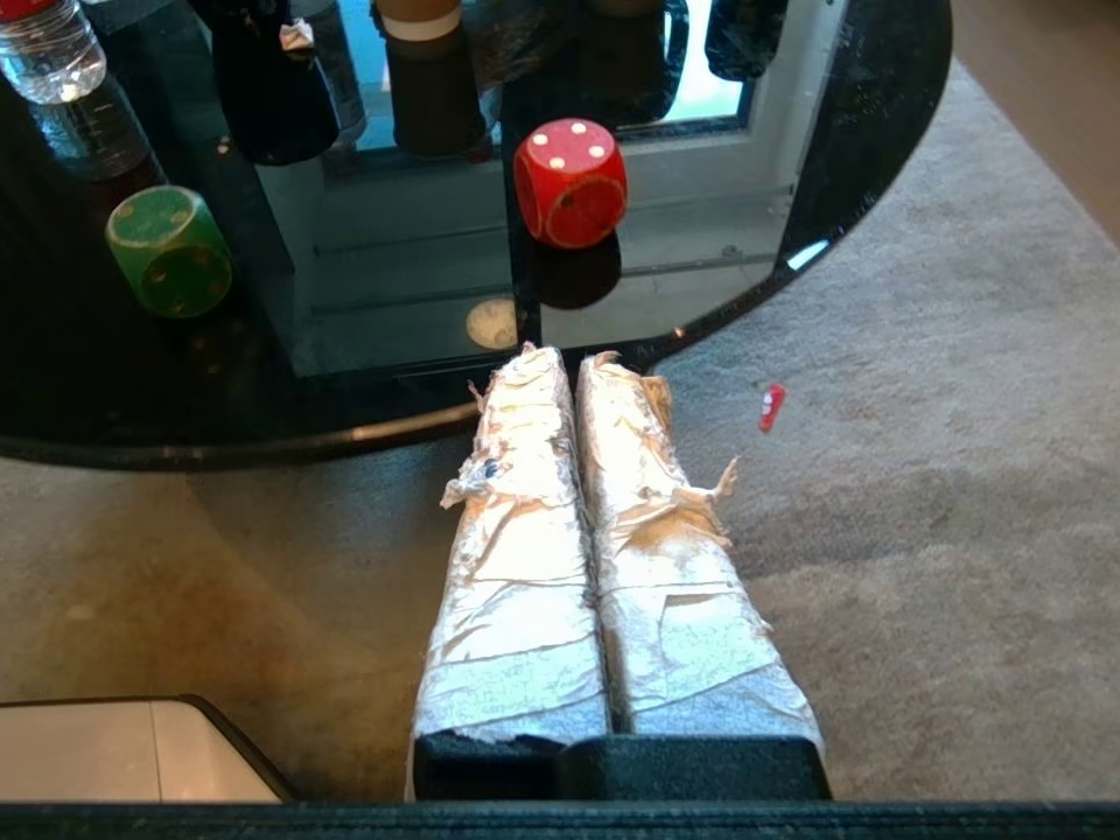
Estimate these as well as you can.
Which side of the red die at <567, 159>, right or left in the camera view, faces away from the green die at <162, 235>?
right
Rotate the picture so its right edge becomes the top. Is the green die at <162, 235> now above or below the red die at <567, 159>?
below
